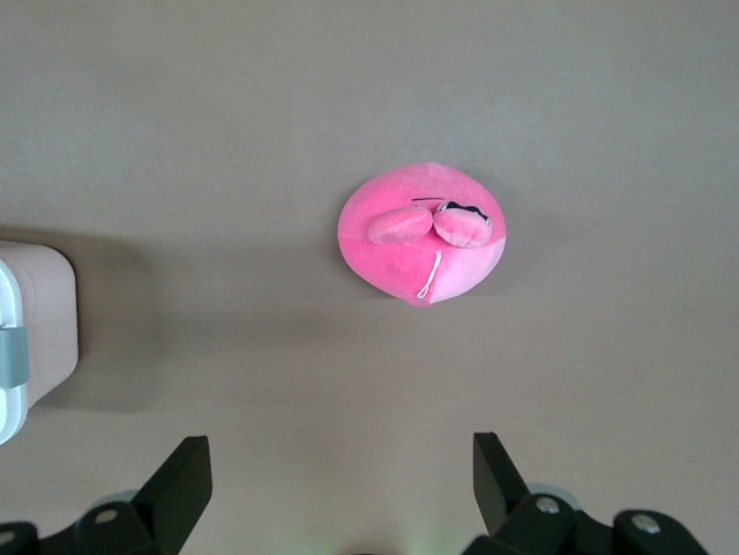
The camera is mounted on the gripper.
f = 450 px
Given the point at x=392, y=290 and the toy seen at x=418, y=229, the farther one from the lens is the point at x=392, y=290.
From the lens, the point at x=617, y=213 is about 23 inches away.
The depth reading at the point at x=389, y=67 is 21 inches.
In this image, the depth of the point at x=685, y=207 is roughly 22 inches.
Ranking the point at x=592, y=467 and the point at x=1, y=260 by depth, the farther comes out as the point at x=592, y=467.
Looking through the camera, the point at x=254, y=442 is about 26 inches away.
